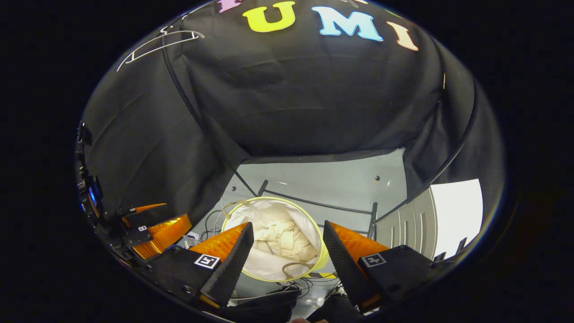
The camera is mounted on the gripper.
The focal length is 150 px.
<question>Is the spot at pixel column 369, row 114 in front of the spot at pixel column 208, row 253, as seen from the camera? Yes or no?</question>
<answer>no</answer>
<question>How much distance lies between the spot at pixel column 195, row 193 and the spot at pixel column 217, row 111, point to point? Round it.</question>
<answer>~0.73 metres</answer>
<question>Tell me: the spot at pixel column 271, row 196 or the spot at pixel column 364, row 111, which is nearer the camera?</question>
<answer>the spot at pixel column 364, row 111</answer>
